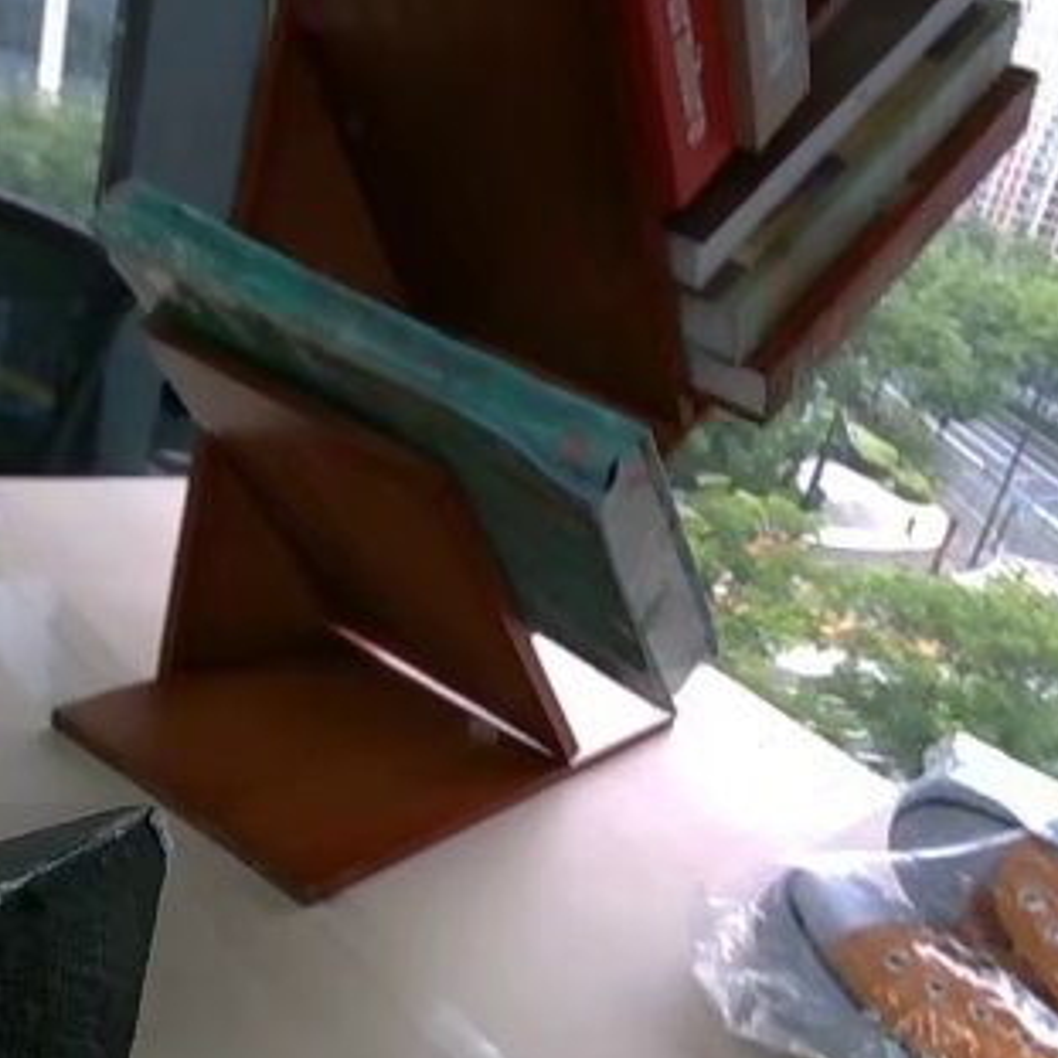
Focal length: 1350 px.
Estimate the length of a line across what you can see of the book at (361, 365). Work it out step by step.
Physical size ≈ 25.3 cm
Edge pixels: (118, 194), (709, 612)
Apparent size = √((709 − 118)² + (612 − 194)²) = 724 px
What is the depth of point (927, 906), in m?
0.495
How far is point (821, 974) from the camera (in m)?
0.491
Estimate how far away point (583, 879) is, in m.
0.551
